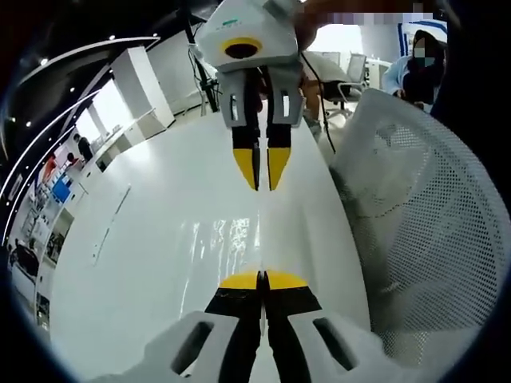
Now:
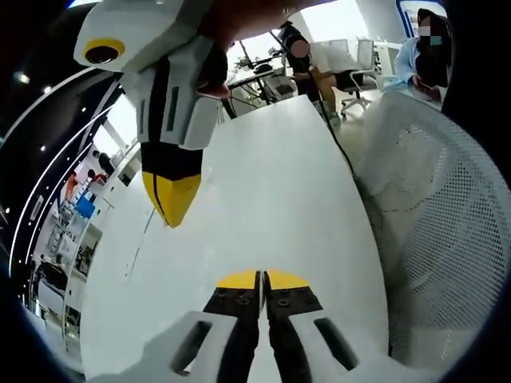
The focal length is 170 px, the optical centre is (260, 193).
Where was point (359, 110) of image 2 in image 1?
[341, 121]
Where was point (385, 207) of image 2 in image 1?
[363, 206]
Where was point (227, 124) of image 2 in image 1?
[209, 117]
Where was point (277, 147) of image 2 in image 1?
hidden
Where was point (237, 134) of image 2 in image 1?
[218, 129]
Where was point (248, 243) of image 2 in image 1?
[221, 234]
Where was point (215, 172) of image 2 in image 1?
[192, 163]
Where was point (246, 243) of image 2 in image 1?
[219, 234]
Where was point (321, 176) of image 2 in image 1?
[300, 173]
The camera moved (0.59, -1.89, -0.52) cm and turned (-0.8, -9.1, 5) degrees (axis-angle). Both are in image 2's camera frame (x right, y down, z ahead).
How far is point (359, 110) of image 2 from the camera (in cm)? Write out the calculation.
In image 1: (341, 121)
Lens distortion: too large to triangulate
Depth by eye: about 181.7 cm
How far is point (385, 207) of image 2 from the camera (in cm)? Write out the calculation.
In image 1: (363, 206)
Lens distortion: too large to triangulate
Depth by eye: about 20.1 cm
